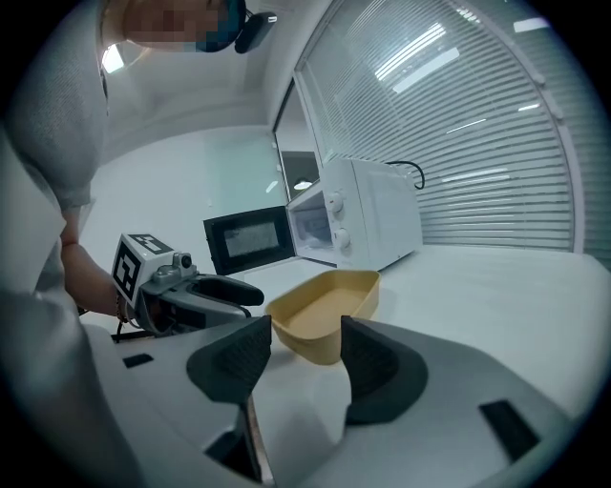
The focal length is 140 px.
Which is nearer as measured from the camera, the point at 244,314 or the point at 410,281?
the point at 244,314

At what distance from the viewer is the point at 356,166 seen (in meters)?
0.255

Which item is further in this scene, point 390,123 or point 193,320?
point 390,123

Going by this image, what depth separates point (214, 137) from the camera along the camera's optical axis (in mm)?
1423

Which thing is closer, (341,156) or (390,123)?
(390,123)

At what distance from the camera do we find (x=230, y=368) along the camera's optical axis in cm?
5.2

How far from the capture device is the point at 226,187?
151.4 cm

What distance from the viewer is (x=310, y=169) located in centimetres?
201.1

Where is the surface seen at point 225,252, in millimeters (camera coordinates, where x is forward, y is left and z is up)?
(540, 317, -22)

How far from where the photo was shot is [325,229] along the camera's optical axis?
2.414 ft

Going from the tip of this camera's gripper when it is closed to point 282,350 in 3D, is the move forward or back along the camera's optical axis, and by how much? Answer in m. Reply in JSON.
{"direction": "forward", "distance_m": 0.046}

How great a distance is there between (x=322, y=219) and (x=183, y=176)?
1.777m

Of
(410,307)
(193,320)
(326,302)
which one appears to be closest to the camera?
(193,320)

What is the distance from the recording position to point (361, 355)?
6.7 centimetres

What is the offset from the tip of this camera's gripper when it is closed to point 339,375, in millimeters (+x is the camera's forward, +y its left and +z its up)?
(2, -40, -70)

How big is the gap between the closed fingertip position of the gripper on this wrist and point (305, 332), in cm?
7.2

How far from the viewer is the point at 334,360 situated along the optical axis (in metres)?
0.121

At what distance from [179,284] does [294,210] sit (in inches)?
21.07

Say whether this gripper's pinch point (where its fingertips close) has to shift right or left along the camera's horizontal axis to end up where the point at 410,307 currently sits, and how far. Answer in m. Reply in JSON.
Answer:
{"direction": "right", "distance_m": 0.162}

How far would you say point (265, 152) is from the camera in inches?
65.54

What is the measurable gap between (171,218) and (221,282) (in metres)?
1.829

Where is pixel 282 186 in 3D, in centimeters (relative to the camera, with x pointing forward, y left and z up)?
(175.6, 28.6, 77.4)

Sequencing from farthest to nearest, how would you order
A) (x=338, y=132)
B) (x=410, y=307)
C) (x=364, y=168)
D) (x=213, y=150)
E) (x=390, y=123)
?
(x=213, y=150) > (x=338, y=132) > (x=390, y=123) > (x=364, y=168) > (x=410, y=307)

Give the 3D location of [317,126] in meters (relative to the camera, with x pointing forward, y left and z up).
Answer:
(0.851, -0.092, 0.860)

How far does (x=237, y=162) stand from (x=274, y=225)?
149.9 centimetres

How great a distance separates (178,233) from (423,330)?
2.001 m

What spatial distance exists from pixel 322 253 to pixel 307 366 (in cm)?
37.4
